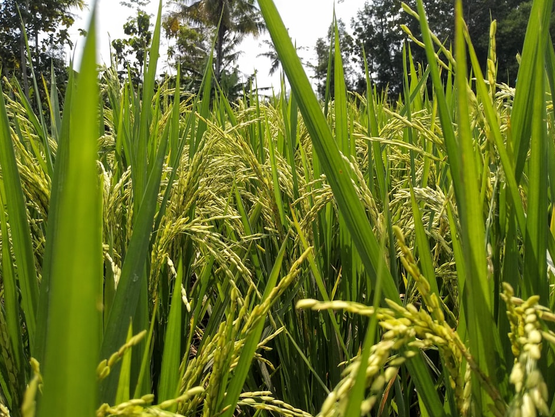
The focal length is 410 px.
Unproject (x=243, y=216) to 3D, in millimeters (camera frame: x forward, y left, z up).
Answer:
(1039, 87, -21)

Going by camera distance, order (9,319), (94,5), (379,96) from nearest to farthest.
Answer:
(94,5) < (9,319) < (379,96)

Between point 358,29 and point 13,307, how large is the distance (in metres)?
37.2

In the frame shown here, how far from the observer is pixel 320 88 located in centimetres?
2574

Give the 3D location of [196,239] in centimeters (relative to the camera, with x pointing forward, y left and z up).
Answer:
(70, 14, -5)

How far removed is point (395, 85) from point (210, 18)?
14432 millimetres

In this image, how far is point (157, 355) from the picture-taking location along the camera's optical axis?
0.78 m

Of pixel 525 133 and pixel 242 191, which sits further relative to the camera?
pixel 242 191

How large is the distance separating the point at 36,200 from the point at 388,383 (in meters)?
0.71

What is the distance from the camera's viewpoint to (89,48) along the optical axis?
0.76ft

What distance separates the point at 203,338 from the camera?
0.79m

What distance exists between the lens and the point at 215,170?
110 centimetres

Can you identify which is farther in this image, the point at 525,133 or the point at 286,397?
the point at 286,397

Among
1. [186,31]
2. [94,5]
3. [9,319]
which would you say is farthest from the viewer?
[186,31]

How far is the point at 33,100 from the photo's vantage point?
10460mm

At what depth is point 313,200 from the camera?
110cm

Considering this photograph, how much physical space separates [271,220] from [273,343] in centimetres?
31

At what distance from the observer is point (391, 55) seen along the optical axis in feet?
102

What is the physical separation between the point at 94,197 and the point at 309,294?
75cm

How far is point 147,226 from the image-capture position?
501 millimetres

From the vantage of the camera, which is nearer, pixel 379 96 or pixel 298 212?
pixel 298 212

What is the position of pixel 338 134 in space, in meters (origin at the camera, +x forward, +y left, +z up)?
(1.01, -0.15, 0.18)

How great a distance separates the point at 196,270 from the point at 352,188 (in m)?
0.66
